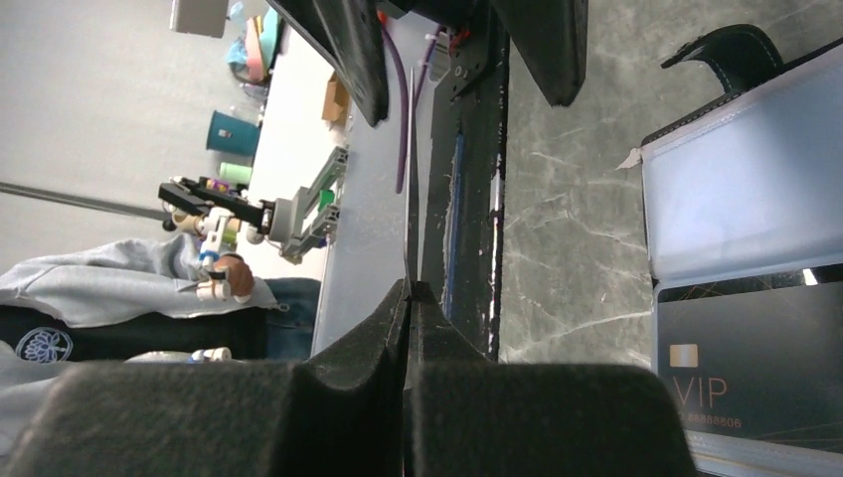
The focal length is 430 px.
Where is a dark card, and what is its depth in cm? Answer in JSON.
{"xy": [751, 330], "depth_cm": 14.5}
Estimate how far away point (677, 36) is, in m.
0.215
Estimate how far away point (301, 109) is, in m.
2.858
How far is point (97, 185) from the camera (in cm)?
239.2
